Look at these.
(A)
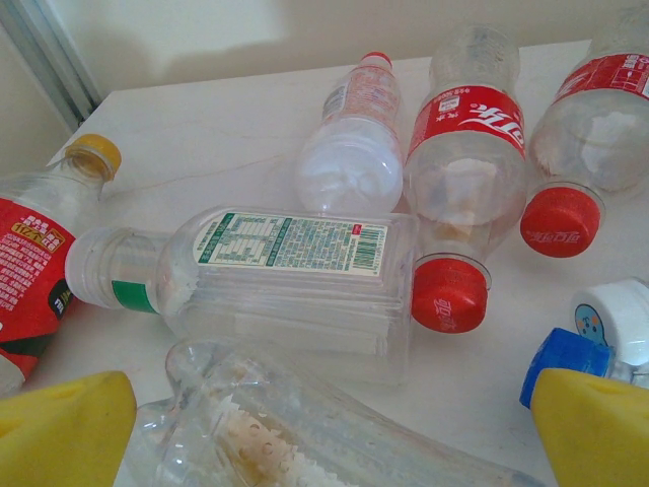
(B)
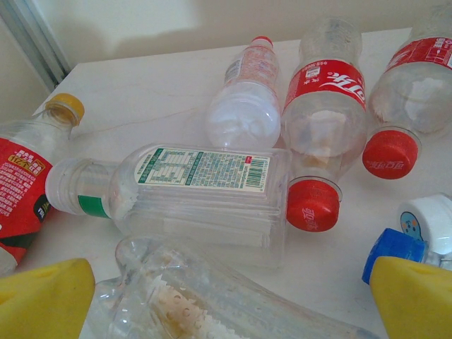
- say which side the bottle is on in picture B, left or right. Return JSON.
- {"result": "right"}
